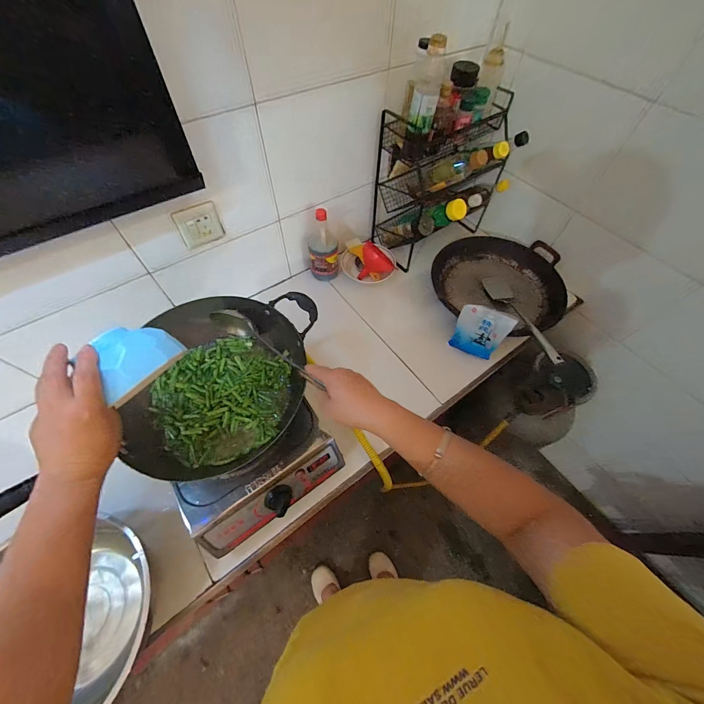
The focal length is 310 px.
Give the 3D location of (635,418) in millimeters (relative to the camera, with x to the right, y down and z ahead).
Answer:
(927, 217, 1002)

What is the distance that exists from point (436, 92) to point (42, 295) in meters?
0.941

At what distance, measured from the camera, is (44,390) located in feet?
1.051

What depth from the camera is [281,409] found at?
580mm

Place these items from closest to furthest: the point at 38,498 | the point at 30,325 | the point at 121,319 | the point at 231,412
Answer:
the point at 38,498 → the point at 231,412 → the point at 30,325 → the point at 121,319

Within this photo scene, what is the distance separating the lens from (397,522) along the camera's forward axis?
124.2cm

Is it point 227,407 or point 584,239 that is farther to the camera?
point 584,239

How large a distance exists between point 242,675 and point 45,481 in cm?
125.8

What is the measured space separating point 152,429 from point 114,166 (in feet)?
1.472

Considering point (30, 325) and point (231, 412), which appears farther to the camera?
point (30, 325)

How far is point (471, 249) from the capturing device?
97.3 centimetres

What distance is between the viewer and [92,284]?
2.273 feet

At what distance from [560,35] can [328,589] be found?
1.744m

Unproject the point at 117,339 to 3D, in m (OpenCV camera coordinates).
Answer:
(-0.277, -0.014, 0.362)

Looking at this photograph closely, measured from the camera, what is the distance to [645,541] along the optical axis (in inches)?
44.58

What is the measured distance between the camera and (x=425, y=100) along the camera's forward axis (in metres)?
0.658

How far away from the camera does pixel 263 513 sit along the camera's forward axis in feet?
1.899

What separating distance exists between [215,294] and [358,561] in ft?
3.771

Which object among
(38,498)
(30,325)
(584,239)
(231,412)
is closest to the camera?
(38,498)

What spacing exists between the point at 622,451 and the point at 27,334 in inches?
73.39

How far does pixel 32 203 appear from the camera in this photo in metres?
0.485

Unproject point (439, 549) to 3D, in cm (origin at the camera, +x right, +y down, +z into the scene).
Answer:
(33.1, 74.9, 116.2)

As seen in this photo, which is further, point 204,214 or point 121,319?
point 121,319
